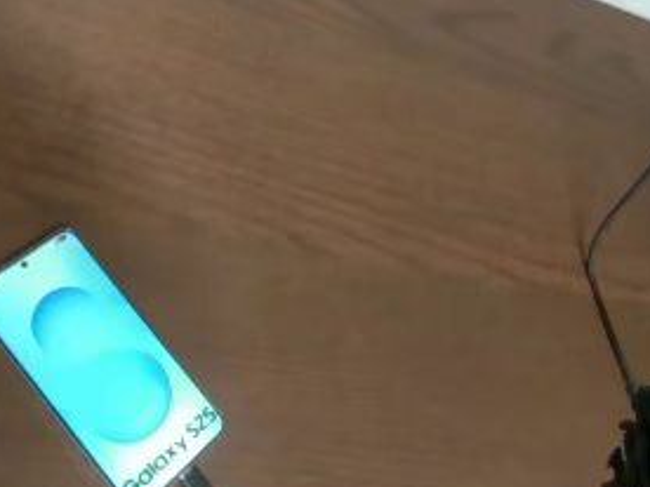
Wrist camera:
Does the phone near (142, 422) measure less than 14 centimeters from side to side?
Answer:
yes
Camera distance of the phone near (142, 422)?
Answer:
40.5 centimeters
